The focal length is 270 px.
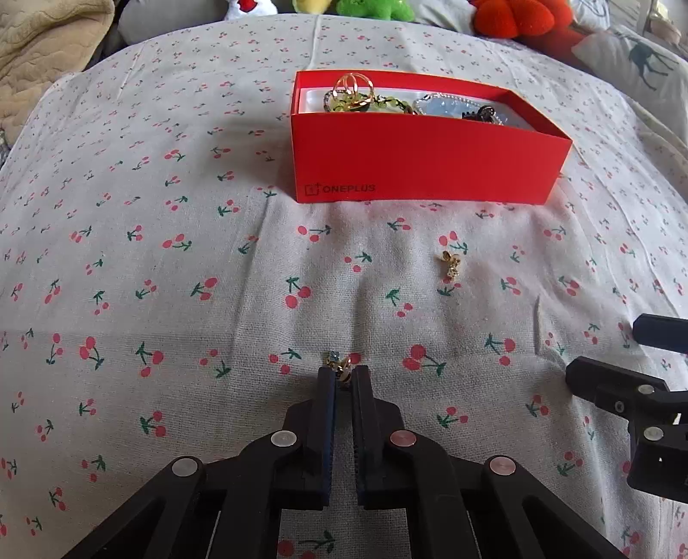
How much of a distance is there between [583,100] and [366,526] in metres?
0.616

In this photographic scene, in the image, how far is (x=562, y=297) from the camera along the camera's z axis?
0.146m

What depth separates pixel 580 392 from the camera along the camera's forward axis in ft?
0.341

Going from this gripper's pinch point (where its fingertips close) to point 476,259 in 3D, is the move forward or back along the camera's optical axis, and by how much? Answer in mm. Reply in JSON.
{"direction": "forward", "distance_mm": 31}

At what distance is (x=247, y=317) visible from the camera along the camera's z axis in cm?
13.2

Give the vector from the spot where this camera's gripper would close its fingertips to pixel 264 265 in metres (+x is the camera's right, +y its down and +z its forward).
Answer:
(-0.038, -0.046, 0.019)

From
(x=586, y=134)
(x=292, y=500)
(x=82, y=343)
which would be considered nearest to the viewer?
(x=292, y=500)

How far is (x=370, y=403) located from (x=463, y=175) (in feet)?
0.485

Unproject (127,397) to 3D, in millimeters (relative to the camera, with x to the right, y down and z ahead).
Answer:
(-91, 46, 104)

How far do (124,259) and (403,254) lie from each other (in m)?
0.157

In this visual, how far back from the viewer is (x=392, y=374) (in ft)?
0.397

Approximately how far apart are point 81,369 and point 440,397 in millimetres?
164

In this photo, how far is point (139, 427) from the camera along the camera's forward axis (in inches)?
3.81

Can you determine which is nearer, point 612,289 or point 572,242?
point 612,289

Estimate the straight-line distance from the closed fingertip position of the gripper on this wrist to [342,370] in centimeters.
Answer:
1.0

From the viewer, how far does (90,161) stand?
0.207 meters

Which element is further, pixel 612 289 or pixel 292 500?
pixel 612 289

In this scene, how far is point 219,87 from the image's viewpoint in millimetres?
278

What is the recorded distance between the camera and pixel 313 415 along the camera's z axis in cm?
8.6

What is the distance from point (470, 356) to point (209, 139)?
0.763 feet

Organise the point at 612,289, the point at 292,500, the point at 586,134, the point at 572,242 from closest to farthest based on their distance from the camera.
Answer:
the point at 292,500
the point at 612,289
the point at 572,242
the point at 586,134

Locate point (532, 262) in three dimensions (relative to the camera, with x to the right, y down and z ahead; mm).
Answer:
(111, -16, 161)

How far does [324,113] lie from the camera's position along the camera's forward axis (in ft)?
0.460

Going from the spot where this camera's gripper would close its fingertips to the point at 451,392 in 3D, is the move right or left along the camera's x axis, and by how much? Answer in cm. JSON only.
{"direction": "right", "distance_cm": 4.3}

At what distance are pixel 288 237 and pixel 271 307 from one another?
44mm

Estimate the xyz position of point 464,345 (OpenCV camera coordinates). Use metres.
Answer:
(0.052, 0.025, 0.129)
